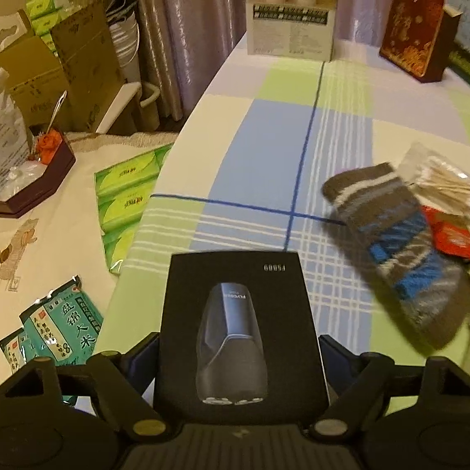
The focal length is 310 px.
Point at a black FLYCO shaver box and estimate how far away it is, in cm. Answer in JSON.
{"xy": [224, 301], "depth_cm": 15.1}
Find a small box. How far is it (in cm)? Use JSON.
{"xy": [280, 28], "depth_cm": 36.3}
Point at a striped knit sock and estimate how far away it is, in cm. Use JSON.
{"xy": [372, 199], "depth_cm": 20.2}
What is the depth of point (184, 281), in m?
0.17
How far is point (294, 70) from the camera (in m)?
0.39
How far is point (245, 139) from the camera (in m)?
0.31
